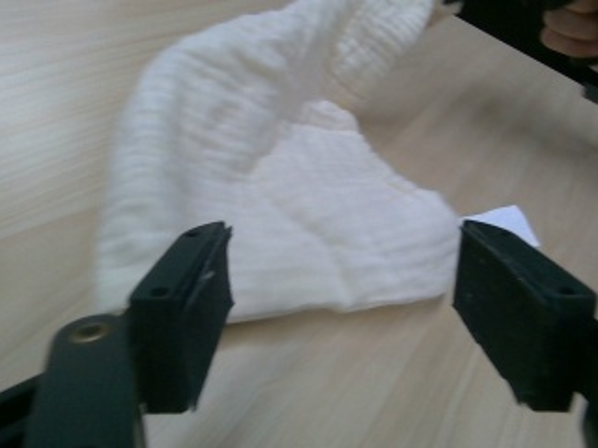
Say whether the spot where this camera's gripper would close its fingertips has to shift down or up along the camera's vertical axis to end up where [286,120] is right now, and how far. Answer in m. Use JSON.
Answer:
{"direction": "up", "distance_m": 0.070}

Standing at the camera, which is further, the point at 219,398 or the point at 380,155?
the point at 380,155

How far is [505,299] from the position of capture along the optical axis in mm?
78

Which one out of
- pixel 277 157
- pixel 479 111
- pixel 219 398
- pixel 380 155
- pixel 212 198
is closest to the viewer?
pixel 219 398

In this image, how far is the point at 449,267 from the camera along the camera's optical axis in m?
0.218

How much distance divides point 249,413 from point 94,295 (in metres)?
0.076

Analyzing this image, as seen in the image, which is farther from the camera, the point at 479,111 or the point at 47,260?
the point at 479,111

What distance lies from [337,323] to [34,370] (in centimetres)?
11.5

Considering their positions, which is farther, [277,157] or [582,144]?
[582,144]

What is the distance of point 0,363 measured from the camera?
0.453 ft

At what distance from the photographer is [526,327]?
0.072 m

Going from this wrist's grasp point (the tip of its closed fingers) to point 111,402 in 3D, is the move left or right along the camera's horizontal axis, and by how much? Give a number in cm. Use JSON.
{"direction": "left", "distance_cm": 3.6}

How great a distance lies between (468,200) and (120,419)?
25.3cm

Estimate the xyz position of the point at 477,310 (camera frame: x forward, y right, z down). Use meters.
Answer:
(0.089, 0.040, 0.019)

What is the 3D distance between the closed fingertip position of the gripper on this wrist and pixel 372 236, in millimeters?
109

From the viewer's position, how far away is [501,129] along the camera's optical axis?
0.342 m

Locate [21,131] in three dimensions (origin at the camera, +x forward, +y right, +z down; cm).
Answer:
(20.6, -14.0, -4.7)

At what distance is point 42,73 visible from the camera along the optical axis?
23.9 cm

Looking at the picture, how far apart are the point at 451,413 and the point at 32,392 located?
0.157m

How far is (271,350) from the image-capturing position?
0.165 m

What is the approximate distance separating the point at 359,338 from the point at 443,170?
15.2 cm

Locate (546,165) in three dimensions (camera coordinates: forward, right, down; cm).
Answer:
(32.2, 19.9, -4.7)

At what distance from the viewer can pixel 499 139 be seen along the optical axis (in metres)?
0.330

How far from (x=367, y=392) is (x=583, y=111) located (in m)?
0.421

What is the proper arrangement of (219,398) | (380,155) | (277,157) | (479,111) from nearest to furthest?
(219,398) < (277,157) < (380,155) < (479,111)

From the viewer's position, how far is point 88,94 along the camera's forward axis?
0.781 ft

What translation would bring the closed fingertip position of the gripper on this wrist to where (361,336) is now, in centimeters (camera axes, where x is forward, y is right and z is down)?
(6.6, 1.6, 4.2)
